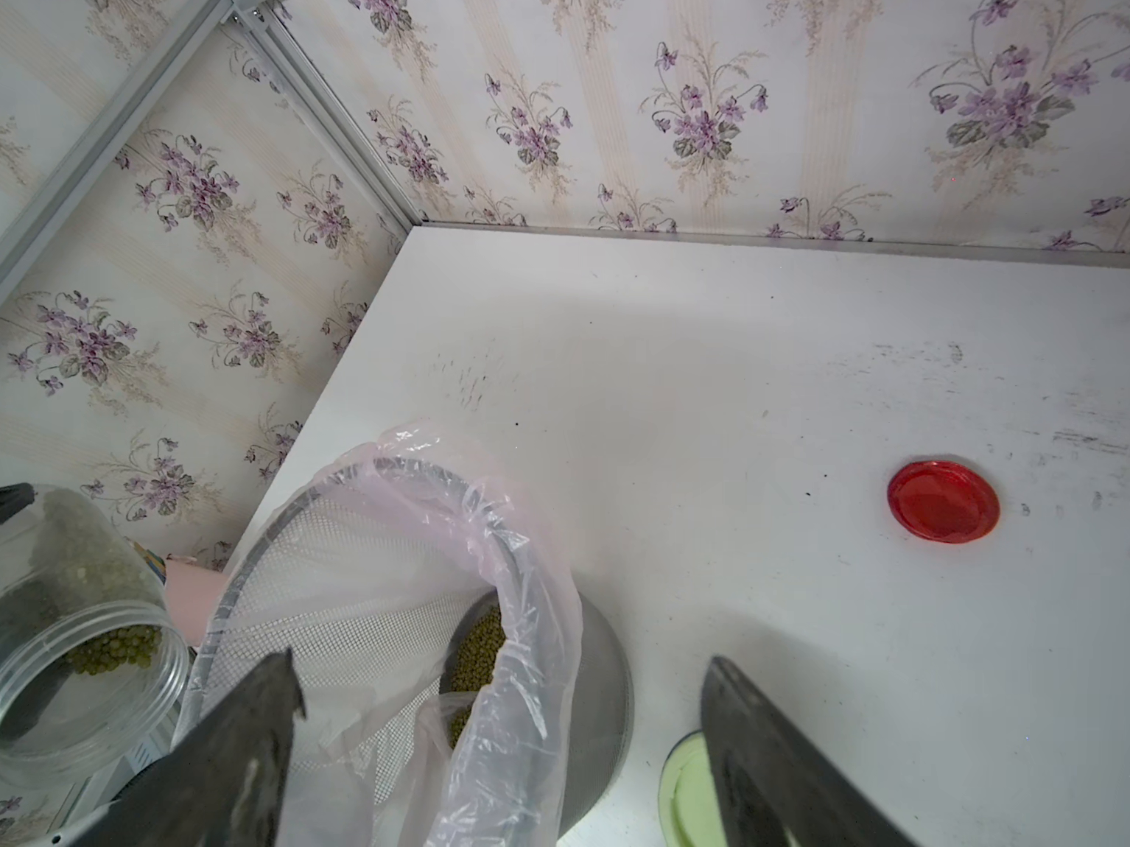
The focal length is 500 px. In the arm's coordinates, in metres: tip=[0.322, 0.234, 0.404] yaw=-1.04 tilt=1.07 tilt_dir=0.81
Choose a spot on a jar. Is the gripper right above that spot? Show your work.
Jar: at (53, 581)
Spot straight below the gripper: (712, 713)
Offset right in the picture ≈ -0.206 m
Offset up in the picture ≈ 0.038 m
Picture right, in the arm's axes = (cos(yaw), sin(yaw)) = (cos(-1.04), sin(-1.04)) = (0.506, -0.862)
Picture up, in the arm's axes = (-sin(yaw), cos(yaw)) = (0.862, 0.506)
Move = offset right × picture right + offset up × picture up = -0.206 × (0.506, -0.862) + 0.038 × (0.862, 0.506) = (-0.071, 0.197) m
New position = tip + move = (0.322, 0.234) + (-0.071, 0.197) = (0.251, 0.431) m
Length of the move = √((-0.071)² + 0.197²) = 0.209 m
Lined up (within 0.02 m)? 0.209 ≥ 0.02, so no
